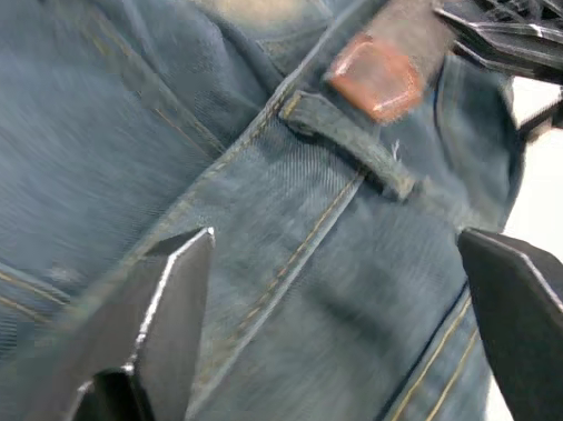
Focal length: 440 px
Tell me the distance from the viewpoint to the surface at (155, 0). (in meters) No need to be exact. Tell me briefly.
Along the camera's viewing axis, the surface at (155, 0) is 0.20 meters out.
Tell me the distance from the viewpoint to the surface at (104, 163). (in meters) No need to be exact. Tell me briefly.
Along the camera's viewing axis, the surface at (104, 163) is 0.15 meters out.
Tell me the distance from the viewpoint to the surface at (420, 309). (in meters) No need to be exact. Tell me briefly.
Along the camera's viewing axis, the surface at (420, 309) is 0.15 meters out.
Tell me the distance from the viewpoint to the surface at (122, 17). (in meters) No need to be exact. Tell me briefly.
Along the camera's viewing axis, the surface at (122, 17) is 0.19 meters out.
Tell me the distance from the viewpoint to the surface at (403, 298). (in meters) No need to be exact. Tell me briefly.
Along the camera's viewing axis, the surface at (403, 298) is 0.15 meters out.
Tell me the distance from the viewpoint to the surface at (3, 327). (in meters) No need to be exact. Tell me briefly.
Along the camera's viewing axis, the surface at (3, 327) is 0.11 meters out.
